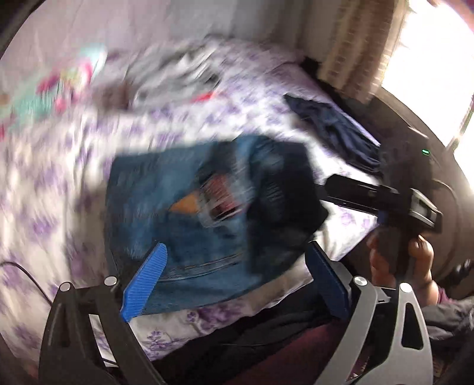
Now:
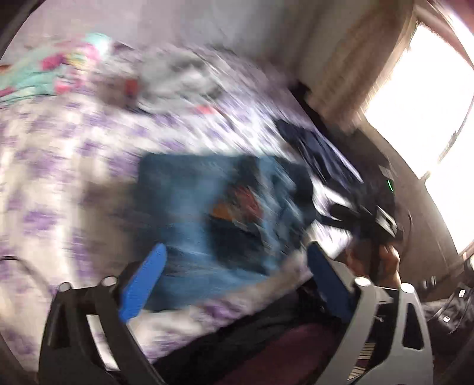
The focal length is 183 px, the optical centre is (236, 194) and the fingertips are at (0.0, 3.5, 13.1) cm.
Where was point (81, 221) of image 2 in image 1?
[76, 226]
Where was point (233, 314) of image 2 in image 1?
[225, 317]
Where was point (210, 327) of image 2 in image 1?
[205, 330]
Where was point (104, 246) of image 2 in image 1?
[95, 248]
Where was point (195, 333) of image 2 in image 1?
[190, 335]
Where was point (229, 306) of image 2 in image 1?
[224, 308]
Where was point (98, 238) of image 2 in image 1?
[91, 241]
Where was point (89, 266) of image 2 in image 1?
[83, 268]
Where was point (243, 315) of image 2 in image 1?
[239, 317]
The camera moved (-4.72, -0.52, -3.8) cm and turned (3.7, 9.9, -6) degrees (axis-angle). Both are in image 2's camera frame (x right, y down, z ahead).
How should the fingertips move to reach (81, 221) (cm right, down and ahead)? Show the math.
Match in image 1: (76, 226)
Lens distortion: too large to triangulate
Estimated depth ≈ 16.8 cm
Right of the camera ≈ -19.6 cm
Down from the camera ≈ 3.5 cm
From the fingertips = (right, down, depth) − fingertips = (-19.6, 3.5, 16.8) − (0.0, 3.5, 13.1) = (-19.6, 0.0, 3.7) cm
Is that point where the fingertips would close? no
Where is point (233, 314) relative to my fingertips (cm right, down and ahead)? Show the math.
Match in image 1: (225, 317)
Lens distortion: large, but it has little effect on this depth
Corrected for the turn = (225, 317) rotated by (-3.7, -9.9, 6) degrees = (177, 336)
Parallax in x = 177 − 233 = -56 px
Pixels from centre = 177 − 236 = -59 px
Depth = (focal length × move right − pixels from centre × move ahead) / parallax = (183 × (-4.72) − (-59) × (-3.8)) / (-56) = (-863.76 − 224.2) / (-56) = -1087.96 / (-56) = 19.4 cm
Right of the camera ≈ -0.4 cm
Down from the camera ≈ 15.2 cm
From the fingertips = (right, down, depth) − fingertips = (-0.4, 15.2, 19.4) − (0.0, 3.5, 13.1) = (-0.4, 11.7, 6.3) cm
Is that point where the fingertips would close? no
